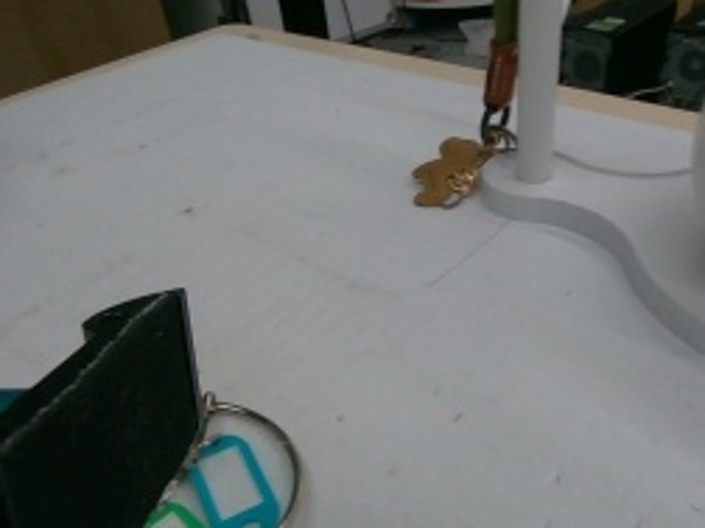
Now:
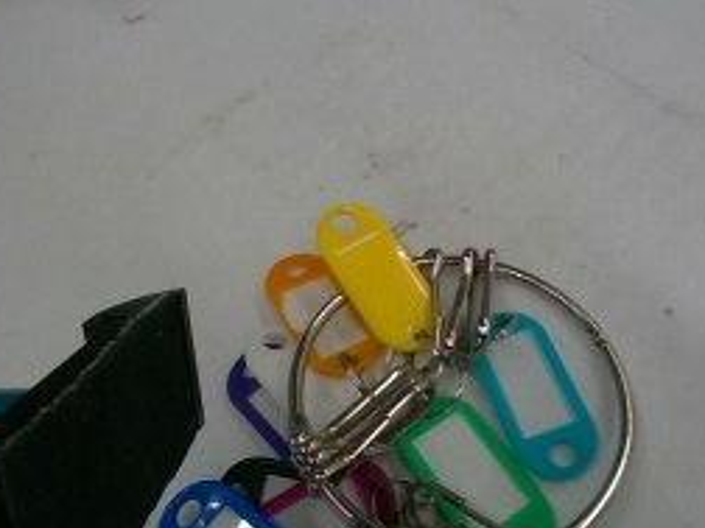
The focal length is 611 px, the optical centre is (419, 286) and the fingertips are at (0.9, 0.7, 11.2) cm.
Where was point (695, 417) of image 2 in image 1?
[352, 484]
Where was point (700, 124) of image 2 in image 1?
[374, 293]
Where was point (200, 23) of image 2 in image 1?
out of view
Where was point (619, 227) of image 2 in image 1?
[311, 367]
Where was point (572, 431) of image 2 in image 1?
[260, 510]
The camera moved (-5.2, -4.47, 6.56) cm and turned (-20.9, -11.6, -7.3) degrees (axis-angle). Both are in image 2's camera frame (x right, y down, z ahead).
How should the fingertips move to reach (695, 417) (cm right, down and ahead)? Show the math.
In image 1: (352, 484)
Lens distortion: small
Corrected for the turn = (352, 484) rotated by (20.9, 11.6, 7.3) degrees = (468, 252)
Disparity in x = 468 - 695 = -227 px
Pixels from centre = 468 - 419 = 49 px
Depth = (focal length × move right - pixels from centre × move ahead) / disparity = (611 × (-5.2) - 49 × 6.56) / (-227) = (-3177.2 - 321.44) / (-227) = -3498.64 / (-227) = 15.4 cm
Right of the camera = (x - centre x) × depth / focal length = (695 - 419) × 15.4 / 611 = 7.0 cm
Down from the camera = (y - centre y) × depth / focal length = (417 - 286) × 15.4 / 611 = 3.3 cm
From the fingertips = (right, down, depth) - fingertips = (7.0, 3.3, 15.4) - (0.9, 0.7, 11.2) = (6.1, 2.6, 4.2) cm
Between the fingers? no
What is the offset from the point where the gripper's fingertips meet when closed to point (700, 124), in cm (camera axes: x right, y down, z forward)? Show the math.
In image 1: (374, 293)
Lens distortion: small
Corrected for the turn = (374, 293) rotated by (20.9, 11.6, 7.3) degrees = (515, 62)
Disparity in x = 515 - 700 = -185 px
Pixels from centre = 515 - 419 = 96 px
Depth = (focal length × move right - pixels from centre × move ahead) / disparity = (611 × (-5.2) - 96 × 6.56) / (-185) = (-3177.2 - 629.76) / (-185) = -3806.96 / (-185) = 20.6 cm
Right of the camera = (x - centre x) × depth / focal length = (700 - 419) × 20.6 / 611 = 9.5 cm
Down from the camera = (y - centre y) × depth / focal length = (124 - 286) × 20.6 / 611 = -5.5 cm
From the fingertips = (right, down, depth) - fingertips = (9.5, -5.5, 20.6) - (0.9, 0.7, 11.2) = (8.6, -6.2, 9.4) cm
Between the fingers? no
